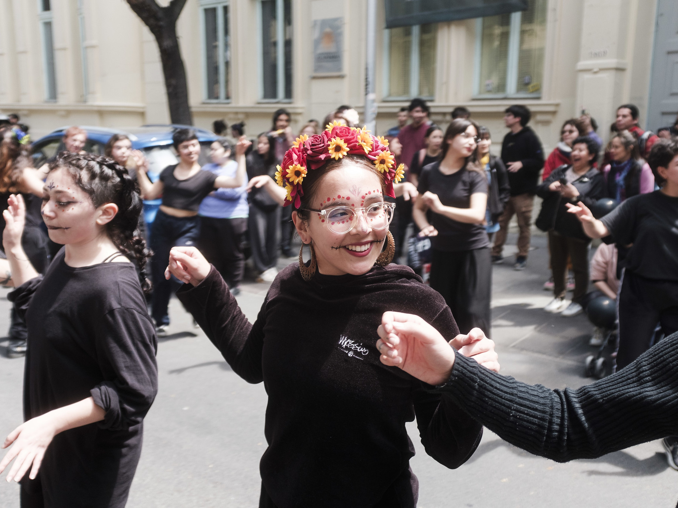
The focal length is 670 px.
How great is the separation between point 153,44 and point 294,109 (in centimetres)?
464

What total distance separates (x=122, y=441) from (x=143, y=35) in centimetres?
1546

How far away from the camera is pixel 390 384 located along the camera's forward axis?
1747 mm

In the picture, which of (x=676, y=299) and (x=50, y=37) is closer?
(x=676, y=299)

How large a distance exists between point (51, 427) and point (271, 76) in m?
13.0

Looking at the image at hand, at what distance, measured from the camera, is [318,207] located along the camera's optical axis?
180 cm

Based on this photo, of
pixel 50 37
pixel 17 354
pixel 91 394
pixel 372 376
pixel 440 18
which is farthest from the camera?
pixel 50 37

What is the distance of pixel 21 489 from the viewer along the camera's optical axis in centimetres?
246

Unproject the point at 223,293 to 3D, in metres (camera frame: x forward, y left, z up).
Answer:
(2.18, 0.38, -0.13)

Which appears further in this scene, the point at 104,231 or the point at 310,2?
the point at 310,2

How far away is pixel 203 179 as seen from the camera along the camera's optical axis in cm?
628

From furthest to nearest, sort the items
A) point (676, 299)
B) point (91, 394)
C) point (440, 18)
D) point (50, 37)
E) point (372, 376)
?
1. point (50, 37)
2. point (440, 18)
3. point (676, 299)
4. point (91, 394)
5. point (372, 376)

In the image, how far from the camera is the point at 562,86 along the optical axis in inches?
381

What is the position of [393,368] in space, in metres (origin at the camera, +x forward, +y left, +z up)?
(1.74, -0.14, -0.30)

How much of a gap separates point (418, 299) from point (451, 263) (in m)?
3.08

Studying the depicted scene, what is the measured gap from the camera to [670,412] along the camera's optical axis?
140 centimetres

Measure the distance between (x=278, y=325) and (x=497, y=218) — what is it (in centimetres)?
559

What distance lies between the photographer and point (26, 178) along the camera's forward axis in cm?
607

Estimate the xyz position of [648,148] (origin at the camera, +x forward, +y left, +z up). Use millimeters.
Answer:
(6995, -3261, 1115)

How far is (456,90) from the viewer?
11093mm

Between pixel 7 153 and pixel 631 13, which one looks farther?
pixel 631 13

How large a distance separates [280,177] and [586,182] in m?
4.99

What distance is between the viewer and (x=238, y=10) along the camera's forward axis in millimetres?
14086
